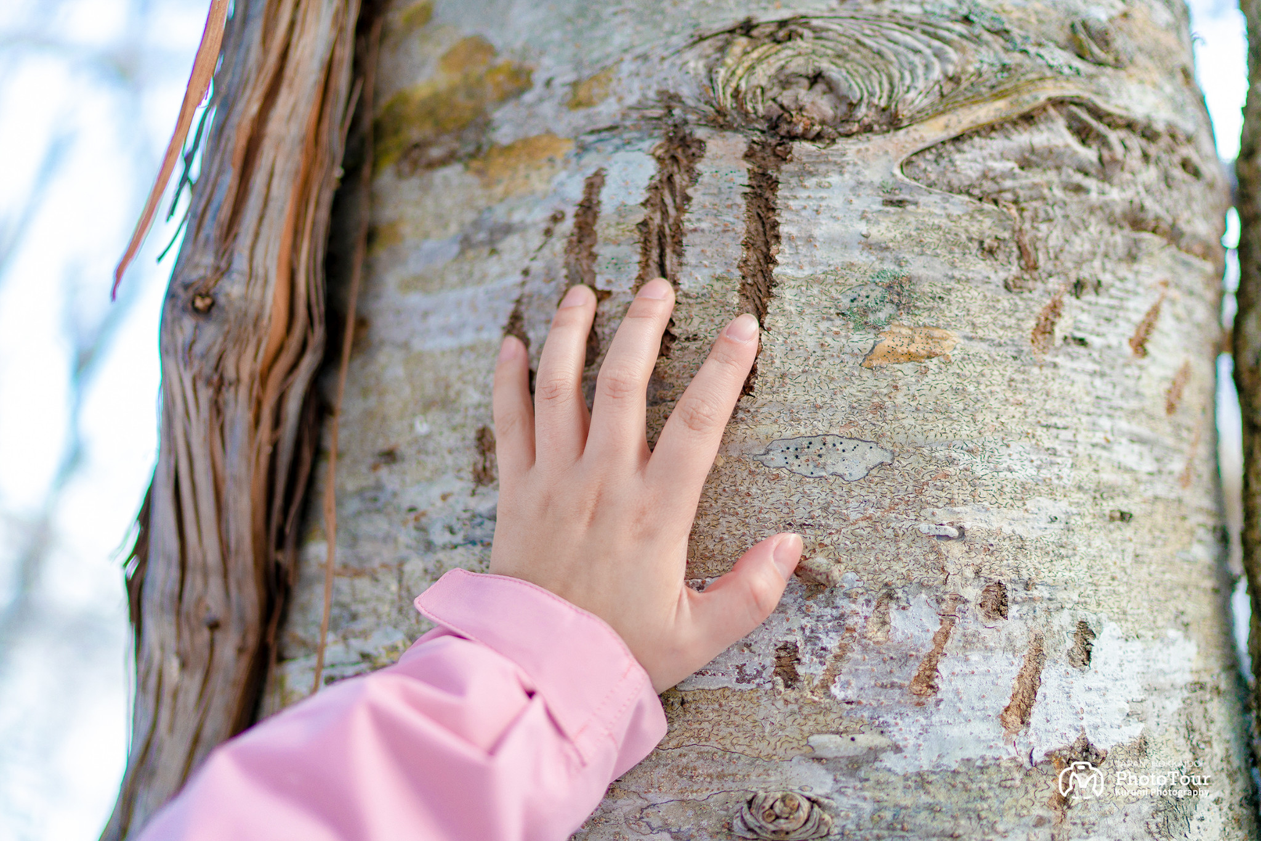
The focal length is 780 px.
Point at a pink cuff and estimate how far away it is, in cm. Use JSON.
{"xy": [558, 660], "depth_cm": 32.1}
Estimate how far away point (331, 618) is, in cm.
43.1
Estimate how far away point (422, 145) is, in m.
0.446
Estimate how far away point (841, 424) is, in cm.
35.9
